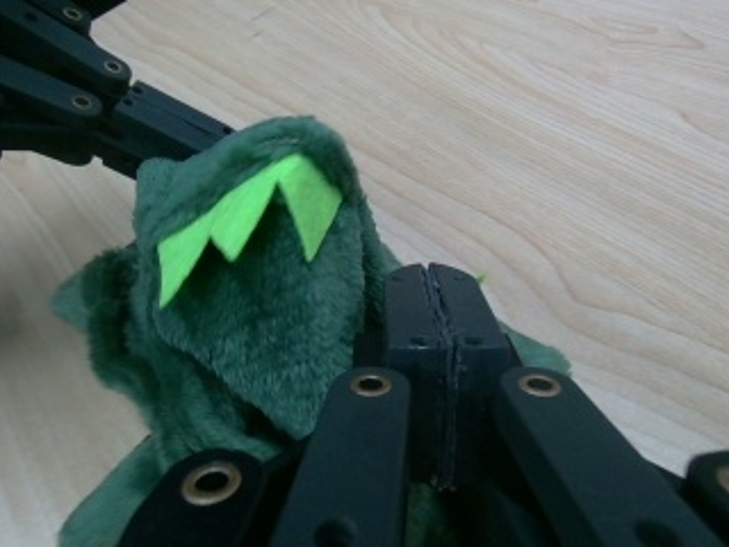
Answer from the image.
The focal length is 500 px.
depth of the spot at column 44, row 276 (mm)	254
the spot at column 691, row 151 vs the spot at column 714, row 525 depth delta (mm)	152
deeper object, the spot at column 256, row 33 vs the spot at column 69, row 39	spot at column 256, row 33
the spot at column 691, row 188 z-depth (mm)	193
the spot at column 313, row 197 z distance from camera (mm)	101
